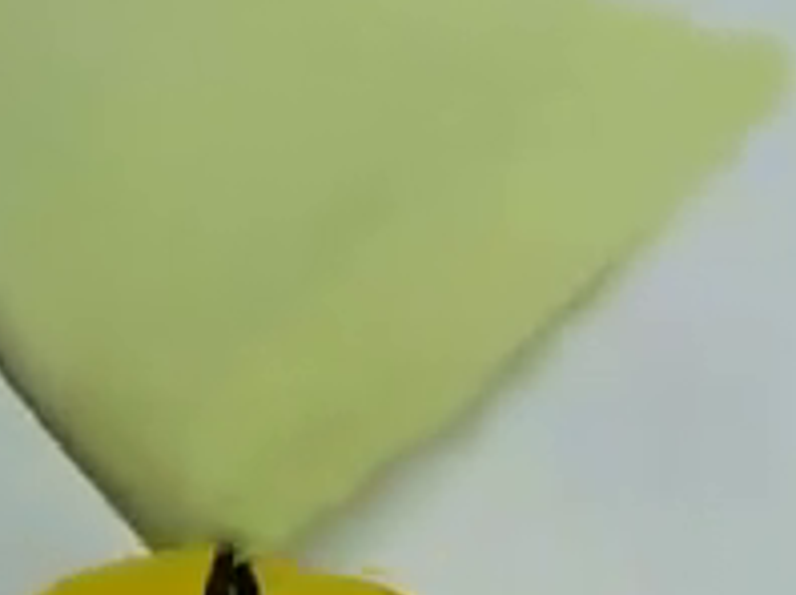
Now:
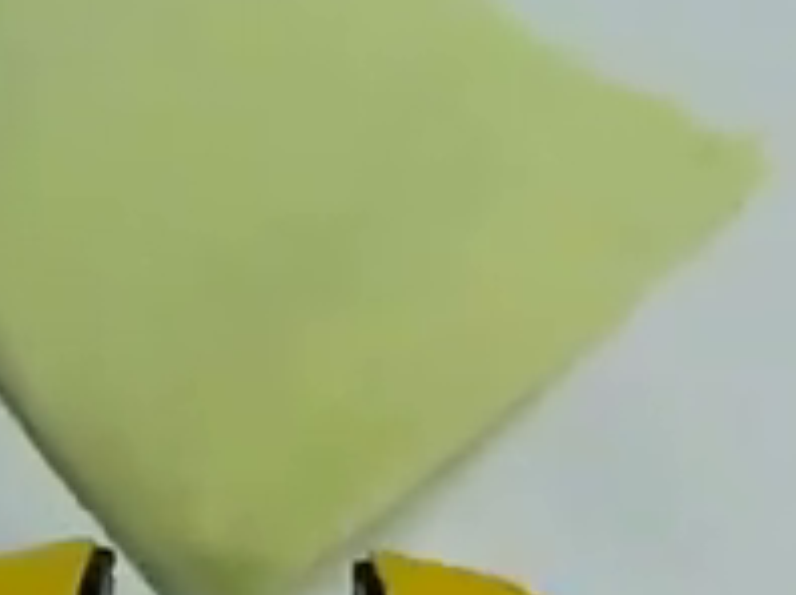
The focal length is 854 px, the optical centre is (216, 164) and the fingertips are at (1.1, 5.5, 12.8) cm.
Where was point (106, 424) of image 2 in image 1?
[115, 400]
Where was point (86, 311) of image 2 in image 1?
[89, 289]
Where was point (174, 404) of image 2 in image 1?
[179, 368]
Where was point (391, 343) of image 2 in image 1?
[402, 286]
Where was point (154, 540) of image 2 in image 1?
[157, 510]
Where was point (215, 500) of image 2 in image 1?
[219, 463]
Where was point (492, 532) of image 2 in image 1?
[517, 478]
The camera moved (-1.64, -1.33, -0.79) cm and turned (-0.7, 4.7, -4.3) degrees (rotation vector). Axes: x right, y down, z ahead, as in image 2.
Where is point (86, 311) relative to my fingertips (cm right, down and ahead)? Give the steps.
Match in image 1: (89, 289)
Lens distortion: small
Corrected for the turn = (89, 289) rotated by (0.7, -4.7, 4.3) degrees = (8, 268)
Shift in x = 8 - 86 = -78 px
Pixels from centre = 8 - 216 = -208 px
Depth = (focal length * move right - pixels from centre * move ahead) / shift = (854 * (-1.64) - (-208) * (-0.79)) / (-78) = (-1400.56 - 164.32) / (-78) = -1564.88 / (-78) = 20.1 cm
Right of the camera = (x - centre x) * depth / focal length = (86 - 216) * 20.1 / 854 = -3.1 cm
Down from the camera = (y - centre y) * depth / focal length = (311 - 164) * 20.1 / 854 = 3.5 cm
Offset = (right, down, depth) - fingertips = (-3.1, 3.5, 20.1) - (1.1, 5.5, 12.8) = (-4.2, -2.0, 7.3) cm
Would closing now pinch that exact spot? no
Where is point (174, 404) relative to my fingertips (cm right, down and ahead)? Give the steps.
Match in image 1: (179, 368)
Lens distortion: small
Corrected for the turn = (179, 368) rotated by (0.7, -4.7, 4.3) degrees = (94, 353)
Shift in x = 94 - 174 = -80 px
Pixels from centre = 94 - 216 = -122 px
Depth = (focal length * move right - pixels from centre * move ahead) / shift = (854 * (-1.64) - (-122) * (-0.79)) / (-80) = (-1400.56 - 96.38) / (-80) = -1496.94 / (-80) = 18.7 cm
Right of the camera = (x - centre x) * depth / focal length = (174 - 216) * 18.7 / 854 = -0.9 cm
Down from the camera = (y - centre y) * depth / focal length = (404 - 164) * 18.7 / 854 = 5.3 cm
Offset = (right, down, depth) - fingertips = (-0.9, 5.3, 18.7) - (1.1, 5.5, 12.8) = (-2.0, -0.2, 5.9) cm
Would closing now pinch that exact spot? no
